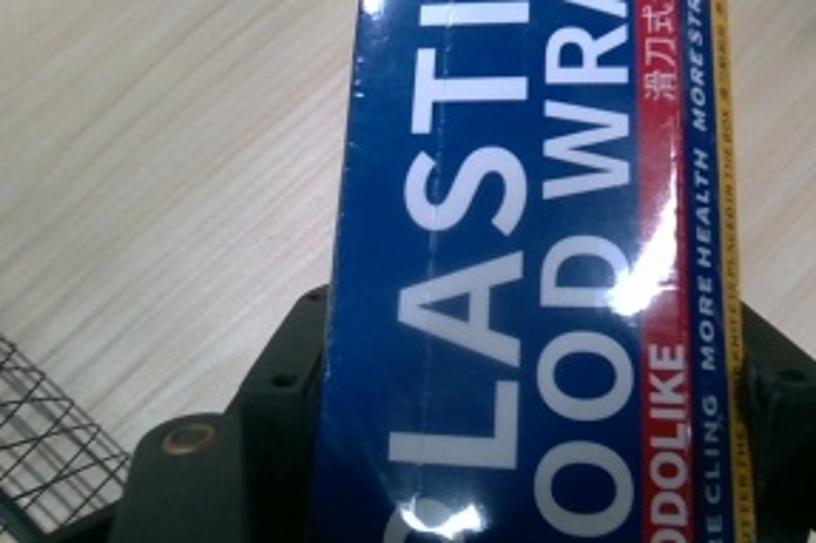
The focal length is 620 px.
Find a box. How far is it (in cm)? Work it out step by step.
Location: (518, 297)
Opposite edges: (331, 284), (737, 284)
Apparent size = 737 - 331 = 406 px
True size ≈ 4.9 cm
Depth = focal length × true size / apparent size = 620 × 4.9 / 406 = 7.5 cm
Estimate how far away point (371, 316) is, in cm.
7.5
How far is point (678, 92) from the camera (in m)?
0.077
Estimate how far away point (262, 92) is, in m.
0.260
